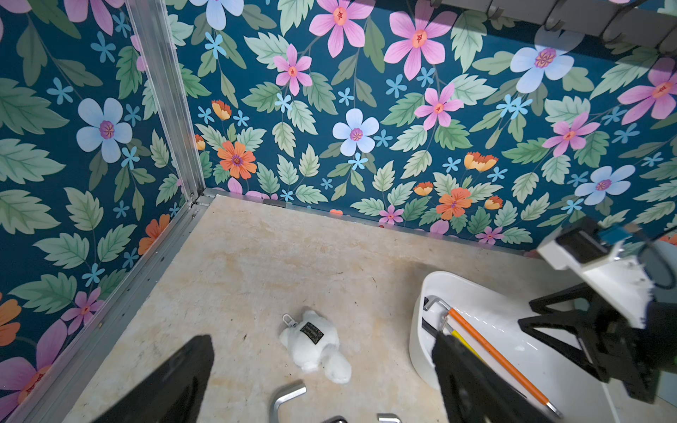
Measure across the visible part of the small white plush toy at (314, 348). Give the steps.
Physical size ≈ 6.6 cm
Edge pixels: (291, 358), (338, 339)
Size in pixels = √((338 - 291)² + (358 - 339)²) = 51 px
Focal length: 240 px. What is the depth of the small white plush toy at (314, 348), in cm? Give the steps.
Depth = focal length × physical size / size in pixels = 240 × 6.6 / 51 = 31.1 cm
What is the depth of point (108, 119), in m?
0.352
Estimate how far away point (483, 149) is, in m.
0.449
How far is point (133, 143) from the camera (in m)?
0.403
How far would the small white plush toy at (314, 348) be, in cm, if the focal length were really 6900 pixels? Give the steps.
Depth = focal length × physical size / size in pixels = 6900 × 6.6 / 51 = 892.9 cm
